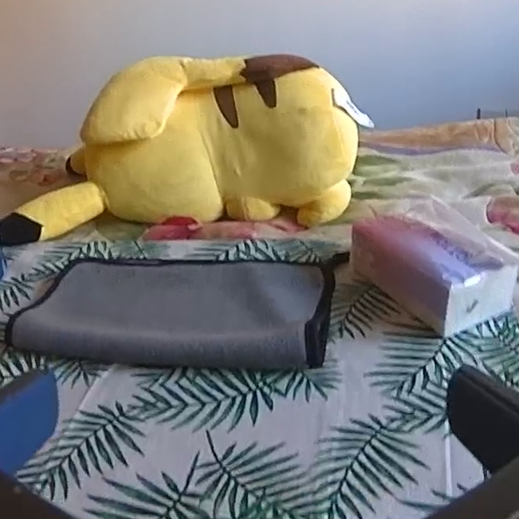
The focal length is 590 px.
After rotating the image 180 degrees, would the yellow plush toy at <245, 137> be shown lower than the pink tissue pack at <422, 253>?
Yes
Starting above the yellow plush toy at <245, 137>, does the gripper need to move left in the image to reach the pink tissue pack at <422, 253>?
No
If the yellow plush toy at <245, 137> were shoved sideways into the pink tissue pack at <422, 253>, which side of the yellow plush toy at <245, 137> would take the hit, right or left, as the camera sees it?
Right
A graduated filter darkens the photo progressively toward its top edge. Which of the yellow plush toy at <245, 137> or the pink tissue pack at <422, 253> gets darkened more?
The yellow plush toy
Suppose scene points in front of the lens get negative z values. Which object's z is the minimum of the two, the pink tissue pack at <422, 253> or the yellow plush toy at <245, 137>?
The yellow plush toy
